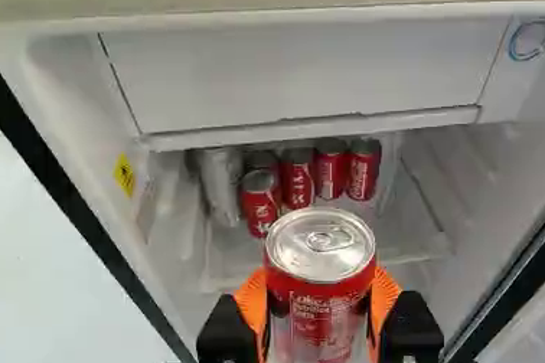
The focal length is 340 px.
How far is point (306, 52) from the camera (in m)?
0.23
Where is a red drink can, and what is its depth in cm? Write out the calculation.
Location: (258, 183)
Endpoints: (257, 171), (261, 237)
Size in pixels = sqrt((261 - 257)^2 + (237 - 171)^2) = 66 px
Physical size: about 9.9 cm
Depth = focal length * physical size / size in pixels = 340 * 9.9 / 66 = 51.0 cm
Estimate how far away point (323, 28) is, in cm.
21.0
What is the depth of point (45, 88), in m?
0.20
